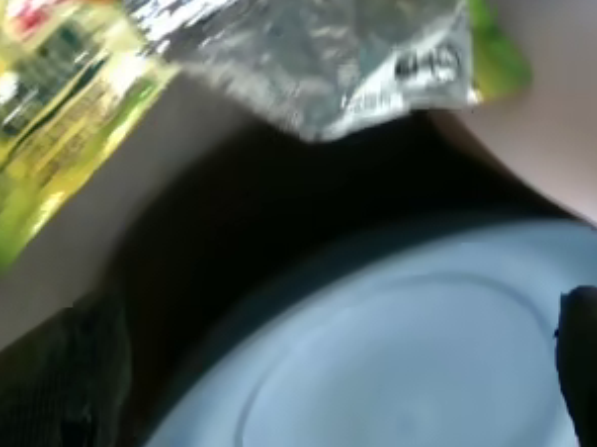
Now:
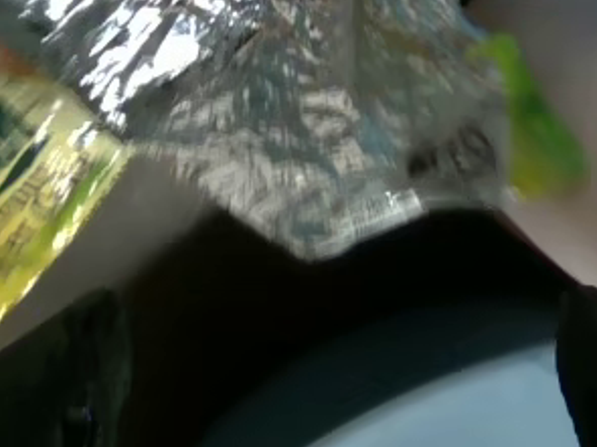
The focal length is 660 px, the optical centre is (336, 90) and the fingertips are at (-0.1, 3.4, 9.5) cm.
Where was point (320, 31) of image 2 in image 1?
out of view
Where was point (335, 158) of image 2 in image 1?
[339, 73]
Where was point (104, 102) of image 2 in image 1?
[152, 31]
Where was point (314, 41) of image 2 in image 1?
out of view
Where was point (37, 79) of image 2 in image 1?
[103, 8]
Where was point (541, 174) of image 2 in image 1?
[496, 83]
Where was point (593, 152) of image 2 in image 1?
[536, 67]
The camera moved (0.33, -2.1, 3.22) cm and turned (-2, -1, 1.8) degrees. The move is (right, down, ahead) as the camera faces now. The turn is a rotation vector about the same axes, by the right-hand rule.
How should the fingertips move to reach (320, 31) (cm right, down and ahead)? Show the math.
Same point in image 1: out of view, so can't triangulate
Estimated depth ≈ 11.5 cm
Right of the camera = (x − centre x) × depth / focal length = (320 − 336) × 11.5 / 660 = -0.3 cm
Down from the camera = (y − centre y) × depth / focal length = (31 − 90) × 11.5 / 660 = -1.0 cm
From the fingertips = (right, down, depth) − fingertips = (-0.3, -1.0, 11.5) − (-0.1, 3.4, 9.5) = (-0.2, -4.4, 2.0) cm
Would closing now pinch that exact spot? no
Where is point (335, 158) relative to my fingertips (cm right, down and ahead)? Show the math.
Same point in image 1: (339, 73)
Lens distortion: small
With the camera's turn undone = (339, 73) rotated by (2, 1, -1.8) degrees = (350, 50)
Parallax in y = 50 − 158 = -108 px
Pixels from centre = 50 − 90 = -40 px
Depth = (focal length × move down − pixels from centre × move ahead) / parallax = (660 × (-2.1) − (-40) × 3.22) / (-108) = (-1386 − (-128.8)) / (-108) = -1257.2 / (-108) = 11.6 cm
Right of the camera = (x − centre x) × depth / focal length = (335 − 336) × 11.6 / 660 = 0.0 cm
Down from the camera = (y − centre y) × depth / focal length = (158 − 90) × 11.6 / 660 = 1.2 cm
From the fingertips = (right, down, depth) − fingertips = (0.0, 1.2, 11.6) − (-0.1, 3.4, 9.5) = (0.1, -2.2, 2.1) cm
Would closing now pinch that exact spot? no
